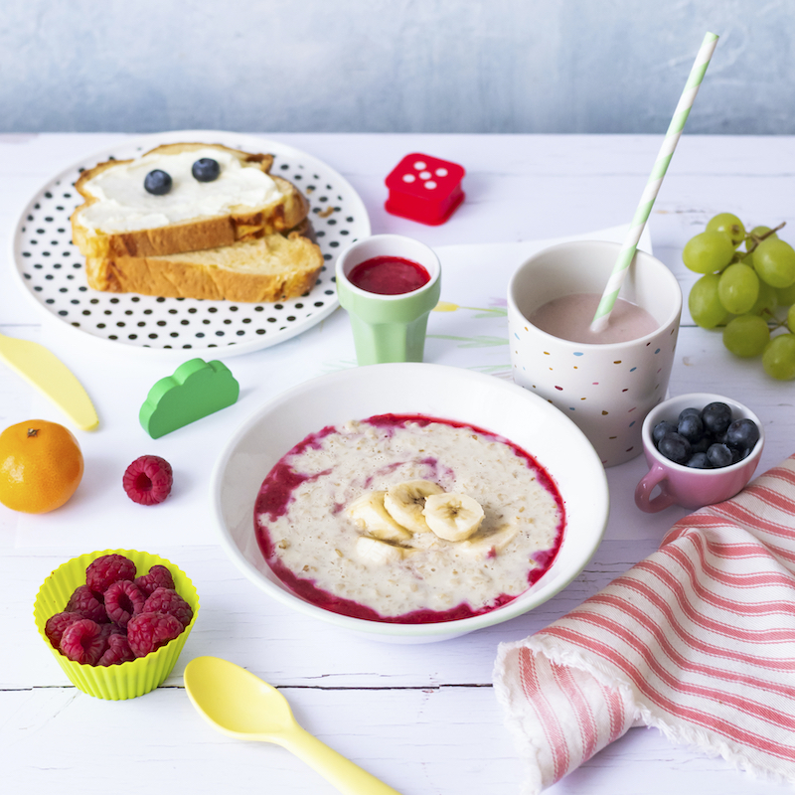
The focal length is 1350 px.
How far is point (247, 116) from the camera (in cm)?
98.4
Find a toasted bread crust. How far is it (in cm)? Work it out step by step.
Pixel: (217, 270)
Edges: (87, 278), (322, 264)
Size in pixels = sqrt((322 - 87)^2 + (278 - 264)^2) = 235 px
Physical size: about 13.3 cm
Distance = focal length * physical size / size in pixels = 1350 * 13.3 / 235 = 76.4 cm
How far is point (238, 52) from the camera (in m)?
0.942
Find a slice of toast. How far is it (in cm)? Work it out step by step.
Pixel: (189, 197)
Edges: (72, 215), (302, 195)
Size in pixels = sqrt((302 - 72)^2 + (215 - 195)^2) = 231 px
Physical size: about 13.5 cm
Distance = focal length * physical size / size in pixels = 1350 * 13.5 / 231 = 78.9 cm
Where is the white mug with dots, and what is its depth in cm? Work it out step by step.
Pixel: (595, 362)
Edges: (563, 244), (633, 457)
Size in pixels = sqrt((633 - 563)^2 + (457 - 244)^2) = 224 px
Physical size: about 10.8 cm
Distance = focal length * physical size / size in pixels = 1350 * 10.8 / 224 = 65.1 cm
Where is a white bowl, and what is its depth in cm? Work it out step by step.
Pixel: (431, 401)
Edges: (217, 464), (604, 476)
Size in pixels = sqrt((604 - 217)^2 + (476 - 464)^2) = 387 px
Physical size: about 18.4 cm
Distance = focal length * physical size / size in pixels = 1350 * 18.4 / 387 = 64.2 cm
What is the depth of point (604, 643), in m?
0.575
